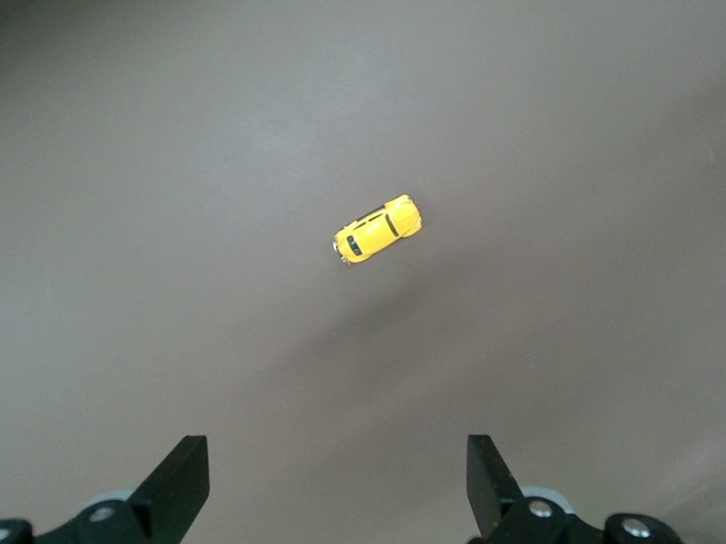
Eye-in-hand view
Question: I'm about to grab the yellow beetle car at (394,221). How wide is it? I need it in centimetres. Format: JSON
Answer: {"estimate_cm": 4.6}

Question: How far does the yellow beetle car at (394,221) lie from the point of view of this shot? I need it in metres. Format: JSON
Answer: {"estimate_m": 0.522}

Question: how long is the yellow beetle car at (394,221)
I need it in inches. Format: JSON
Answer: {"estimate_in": 4.4}

